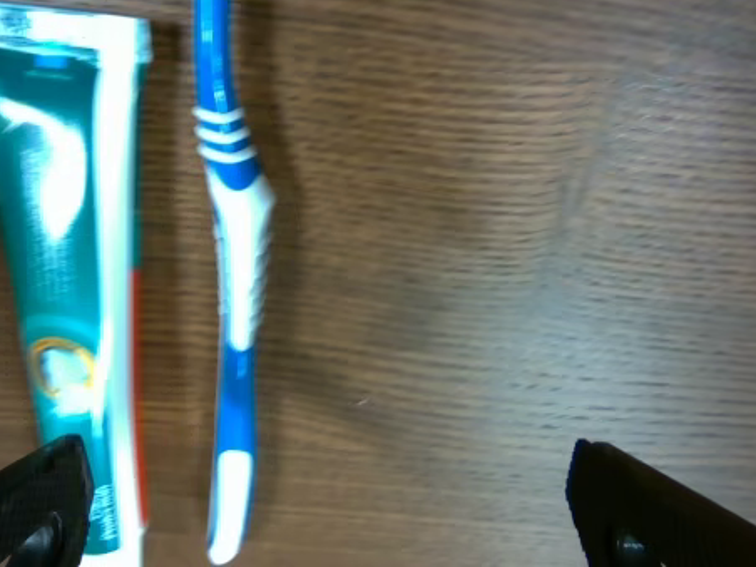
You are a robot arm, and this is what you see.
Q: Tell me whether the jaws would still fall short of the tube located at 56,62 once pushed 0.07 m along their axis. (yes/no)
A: No.
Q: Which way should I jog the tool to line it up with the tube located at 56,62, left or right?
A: Easy: left.
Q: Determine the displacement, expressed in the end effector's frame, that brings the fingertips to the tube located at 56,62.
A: It's 0.051 m to the left, 0.064 m up and 0.029 m forward in the gripper's frame.
